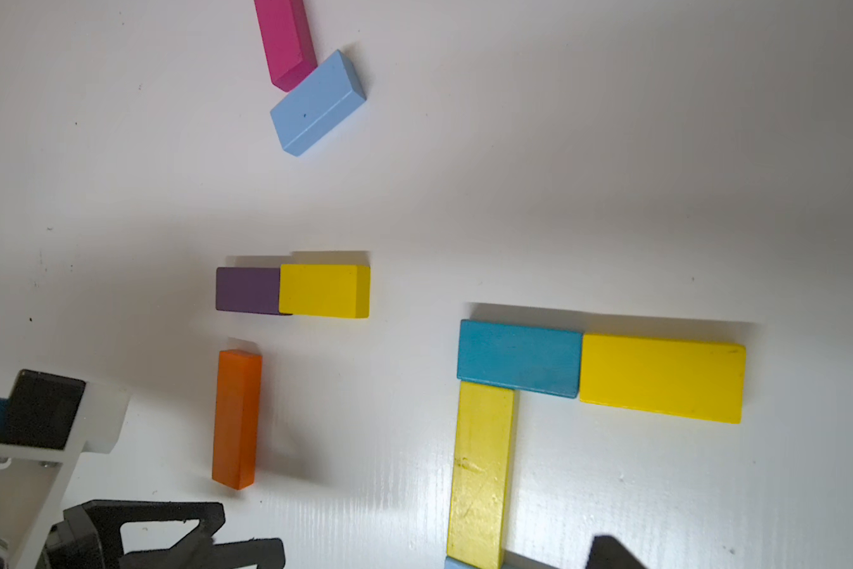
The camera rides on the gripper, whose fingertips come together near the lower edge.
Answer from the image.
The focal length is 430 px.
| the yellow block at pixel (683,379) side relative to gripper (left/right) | Right |
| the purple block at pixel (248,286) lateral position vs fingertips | Left 10.1 centimetres |
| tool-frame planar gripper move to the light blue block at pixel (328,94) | Left 4.2 centimetres; up 9.0 centimetres |
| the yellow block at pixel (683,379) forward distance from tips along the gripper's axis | 8.8 centimetres |
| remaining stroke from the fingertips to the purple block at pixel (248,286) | 20.6 centimetres |
